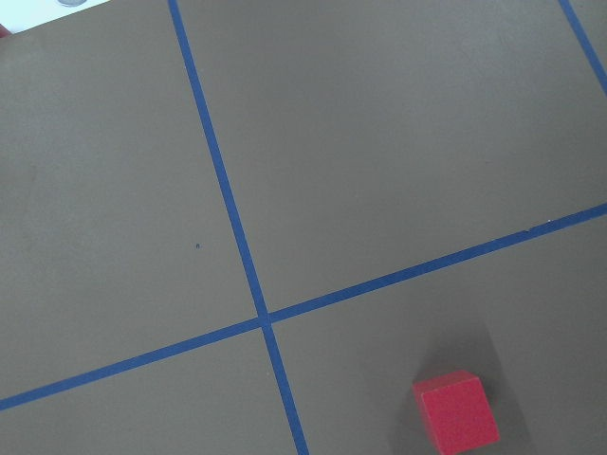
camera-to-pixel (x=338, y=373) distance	41.6cm
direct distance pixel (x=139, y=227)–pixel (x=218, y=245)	8.6cm
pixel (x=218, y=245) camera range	44.6cm
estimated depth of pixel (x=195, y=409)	42.0cm
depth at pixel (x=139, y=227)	45.6cm
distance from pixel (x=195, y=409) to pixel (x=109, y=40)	41.1cm
